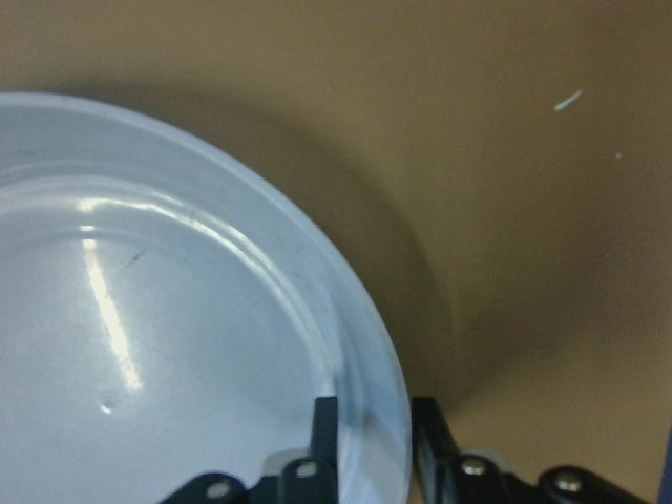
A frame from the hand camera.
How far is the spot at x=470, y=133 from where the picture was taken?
14 centimeters
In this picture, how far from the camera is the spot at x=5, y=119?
13 centimeters
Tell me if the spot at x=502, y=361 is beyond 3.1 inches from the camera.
yes
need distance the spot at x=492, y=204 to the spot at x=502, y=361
5 centimeters
